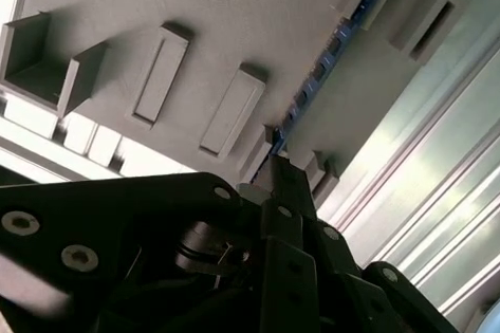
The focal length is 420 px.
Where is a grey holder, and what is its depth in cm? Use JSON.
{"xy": [57, 87], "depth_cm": 22.9}
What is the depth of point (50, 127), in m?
0.269
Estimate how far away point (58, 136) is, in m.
0.274
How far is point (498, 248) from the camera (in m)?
0.303
